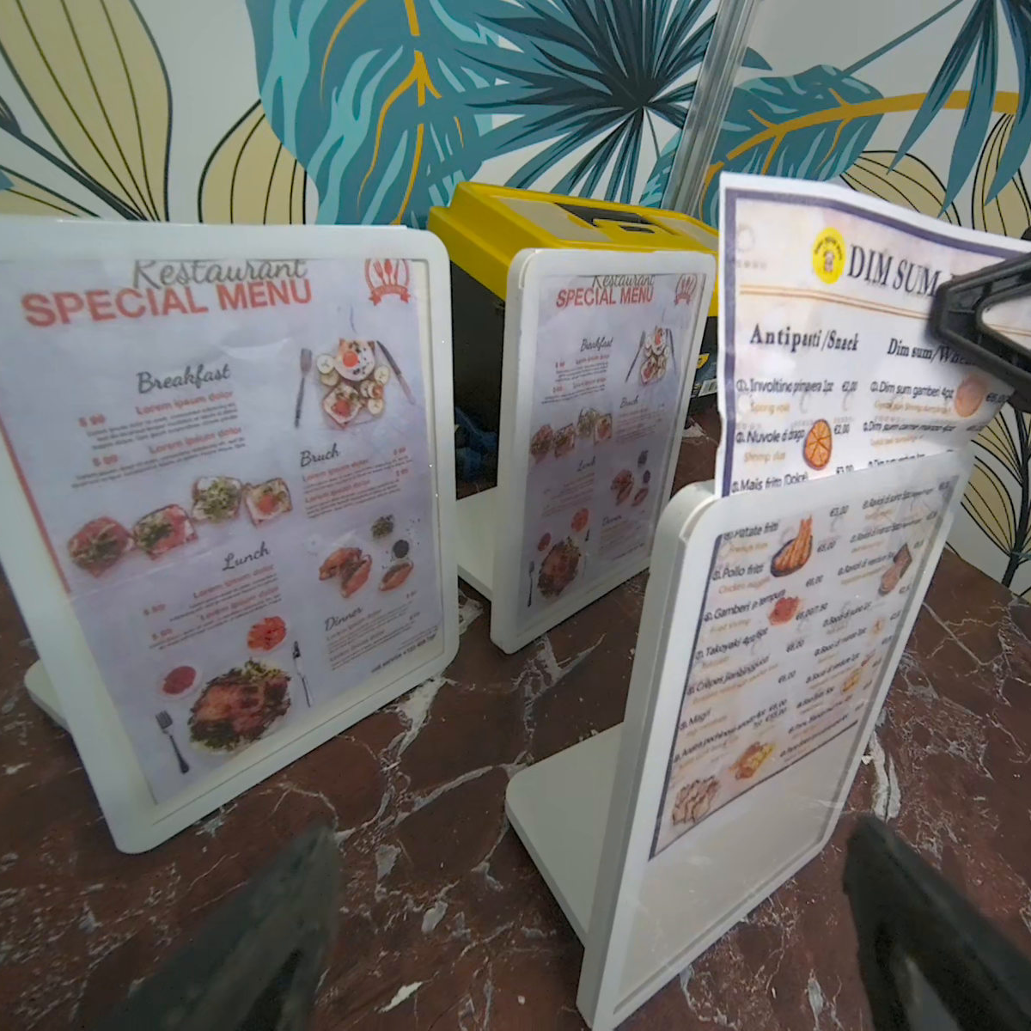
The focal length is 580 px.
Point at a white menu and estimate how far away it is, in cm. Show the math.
Position in the image: (847, 392)
Endpoints: (876, 464), (879, 201)
Size in pixels = √((879 - 876)² + (464 - 201)²) = 263 px
True size ≈ 7.4 cm
Depth = focal length · true size / size in pixels = 580 · 7.4 / 263 = 16.3 cm
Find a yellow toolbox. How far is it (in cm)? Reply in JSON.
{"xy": [498, 220], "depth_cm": 45.2}
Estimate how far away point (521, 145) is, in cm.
59.5
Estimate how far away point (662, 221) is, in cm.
62.6
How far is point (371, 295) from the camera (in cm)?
23.5
